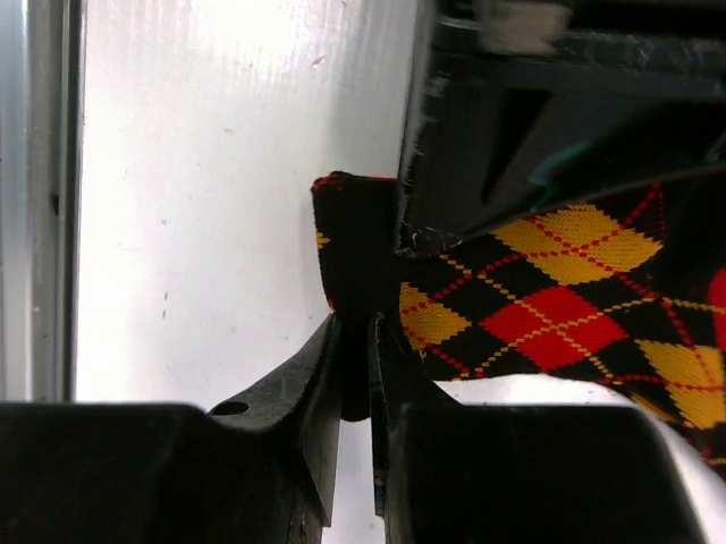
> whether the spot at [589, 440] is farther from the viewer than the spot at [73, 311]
nope
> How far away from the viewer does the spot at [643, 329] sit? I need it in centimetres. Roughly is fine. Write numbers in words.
seventeen centimetres
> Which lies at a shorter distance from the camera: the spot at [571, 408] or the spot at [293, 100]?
the spot at [571, 408]
